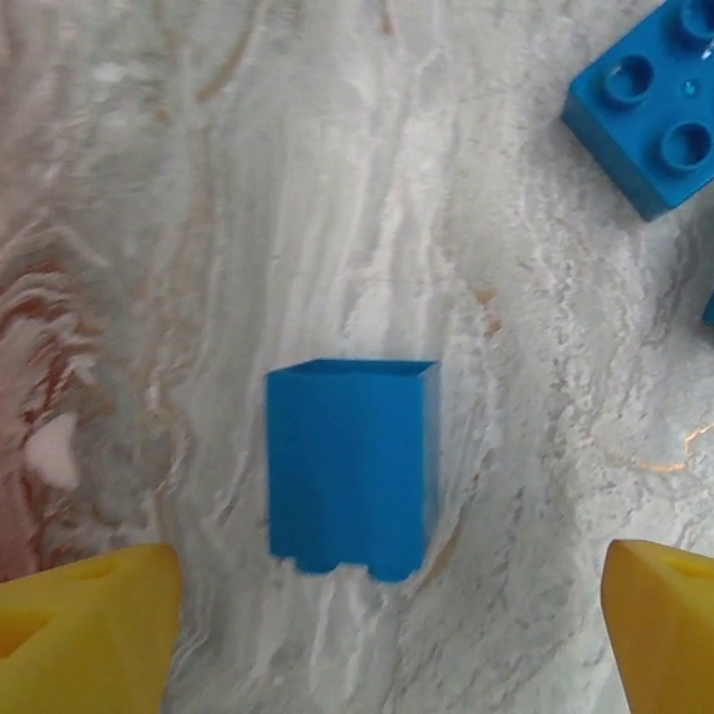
The alignment correction needed for the studded blue brick @ (x=686, y=92) in the gripper's frame is 55 mm right and 70 mm up.
In this image, the depth of the studded blue brick @ (x=686, y=92) is roughly 106 mm.
